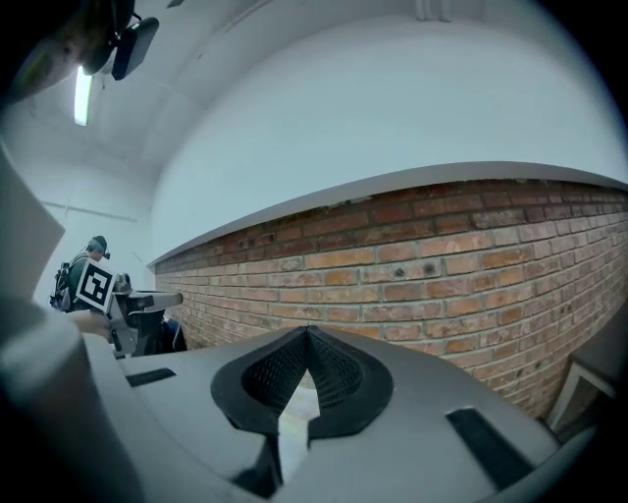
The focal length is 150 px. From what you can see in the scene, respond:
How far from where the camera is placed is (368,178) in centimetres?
31.5

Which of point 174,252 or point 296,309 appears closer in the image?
point 296,309

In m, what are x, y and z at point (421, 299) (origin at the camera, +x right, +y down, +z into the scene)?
(0.308, 0.132, 0.355)

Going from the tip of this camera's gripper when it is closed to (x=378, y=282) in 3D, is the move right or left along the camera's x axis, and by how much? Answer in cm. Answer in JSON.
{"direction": "right", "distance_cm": 20.3}

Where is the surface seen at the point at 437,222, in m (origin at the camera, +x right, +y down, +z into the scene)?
(0.360, -0.087, 0.351)

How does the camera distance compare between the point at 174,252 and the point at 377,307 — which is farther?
the point at 174,252

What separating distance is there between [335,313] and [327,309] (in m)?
0.029

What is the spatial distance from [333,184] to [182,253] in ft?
4.549

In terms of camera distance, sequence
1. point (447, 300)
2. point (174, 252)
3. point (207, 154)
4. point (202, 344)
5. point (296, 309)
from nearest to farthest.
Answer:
point (447, 300)
point (296, 309)
point (207, 154)
point (202, 344)
point (174, 252)

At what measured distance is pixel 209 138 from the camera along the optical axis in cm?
73.9

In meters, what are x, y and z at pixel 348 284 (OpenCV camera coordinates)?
(0.114, 0.099, 0.450)

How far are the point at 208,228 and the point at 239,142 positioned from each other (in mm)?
422

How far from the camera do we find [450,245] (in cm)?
33.1

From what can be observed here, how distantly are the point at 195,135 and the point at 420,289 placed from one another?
184.6cm

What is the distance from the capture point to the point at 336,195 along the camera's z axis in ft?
1.280

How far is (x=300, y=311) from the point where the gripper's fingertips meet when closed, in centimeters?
43.8

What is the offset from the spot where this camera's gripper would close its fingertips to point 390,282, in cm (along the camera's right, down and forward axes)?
(23.3, 3.4, 29.3)

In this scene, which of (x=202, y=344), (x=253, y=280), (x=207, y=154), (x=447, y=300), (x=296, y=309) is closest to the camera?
(x=447, y=300)

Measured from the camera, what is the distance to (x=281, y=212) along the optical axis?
483 mm

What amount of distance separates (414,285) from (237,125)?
1058mm

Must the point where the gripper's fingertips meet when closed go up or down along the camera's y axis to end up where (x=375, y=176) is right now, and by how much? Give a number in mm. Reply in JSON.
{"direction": "up", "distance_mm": 229}

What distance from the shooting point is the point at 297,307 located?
0.519 meters

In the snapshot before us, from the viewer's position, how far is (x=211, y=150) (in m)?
0.686

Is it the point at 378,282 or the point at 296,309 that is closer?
the point at 378,282

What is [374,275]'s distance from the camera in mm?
419

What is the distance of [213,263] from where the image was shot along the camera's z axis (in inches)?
30.91

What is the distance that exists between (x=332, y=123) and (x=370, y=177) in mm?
236
